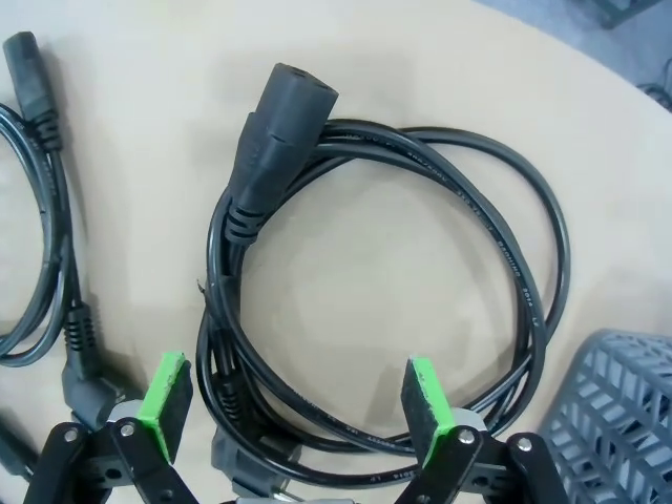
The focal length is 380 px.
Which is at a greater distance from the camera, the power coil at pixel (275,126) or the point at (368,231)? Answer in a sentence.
Looking at the power coil at pixel (275,126) and the point at (368,231), the one further back is the point at (368,231).
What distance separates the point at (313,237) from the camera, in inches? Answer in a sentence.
Measured from the camera, the point at (313,237) is 6 in away.
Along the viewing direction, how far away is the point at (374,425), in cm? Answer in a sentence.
Looking through the camera, the point at (374,425) is about 17 cm away.
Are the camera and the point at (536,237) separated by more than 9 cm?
Yes.
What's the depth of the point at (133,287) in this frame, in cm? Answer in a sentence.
The distance between the lens and the point at (133,287) is 15 cm.
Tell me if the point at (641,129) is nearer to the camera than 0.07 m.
No.
